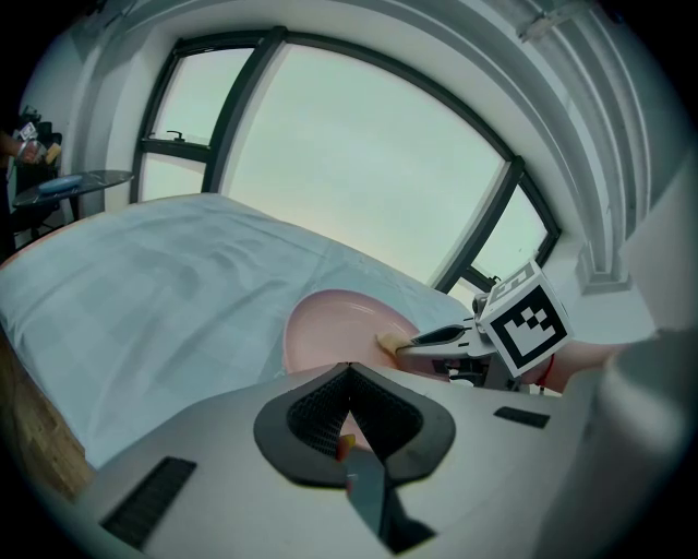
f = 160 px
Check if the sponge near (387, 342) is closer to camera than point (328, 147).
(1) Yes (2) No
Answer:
(1)
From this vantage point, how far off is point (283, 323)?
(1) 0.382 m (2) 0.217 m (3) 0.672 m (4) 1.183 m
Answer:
(2)
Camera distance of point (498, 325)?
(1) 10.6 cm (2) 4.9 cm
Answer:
(1)
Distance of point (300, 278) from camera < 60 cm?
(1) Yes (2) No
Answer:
(1)
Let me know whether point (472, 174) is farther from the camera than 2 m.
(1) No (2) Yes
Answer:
(1)
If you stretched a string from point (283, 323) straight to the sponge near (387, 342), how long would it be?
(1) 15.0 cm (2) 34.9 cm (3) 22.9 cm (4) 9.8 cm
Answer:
(1)
